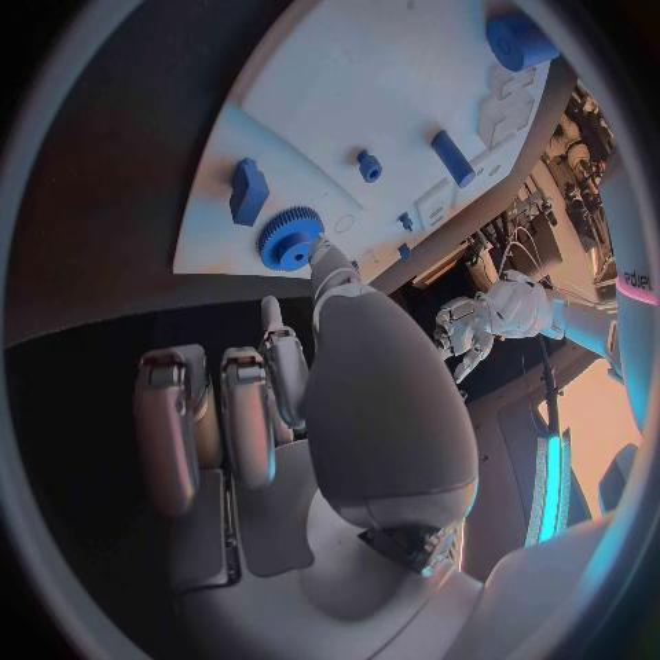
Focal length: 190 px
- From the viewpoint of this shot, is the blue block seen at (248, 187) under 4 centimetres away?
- No
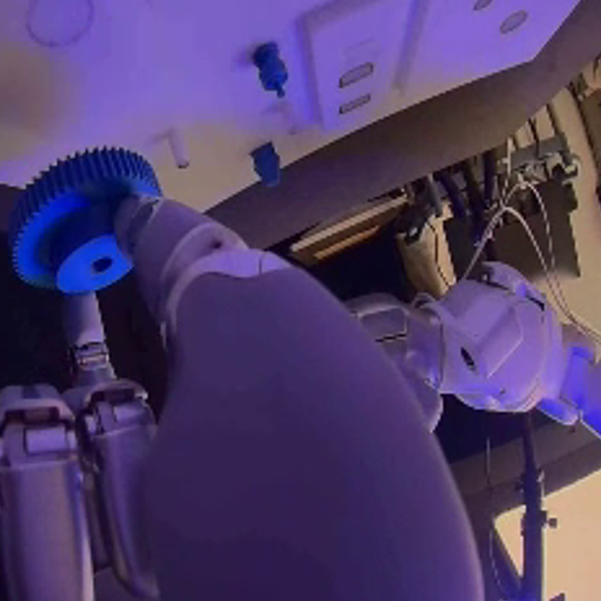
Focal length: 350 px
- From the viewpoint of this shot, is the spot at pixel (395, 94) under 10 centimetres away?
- No
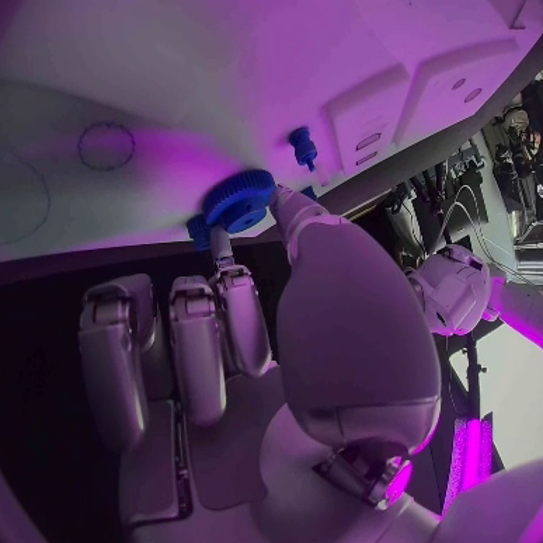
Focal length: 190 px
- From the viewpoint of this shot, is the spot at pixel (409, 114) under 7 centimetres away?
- No
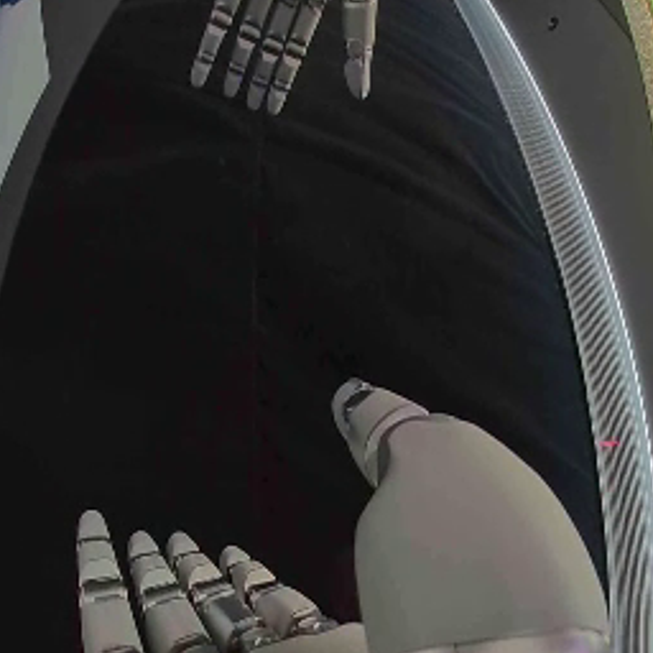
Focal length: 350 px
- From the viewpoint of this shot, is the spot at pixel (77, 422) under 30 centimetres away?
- No
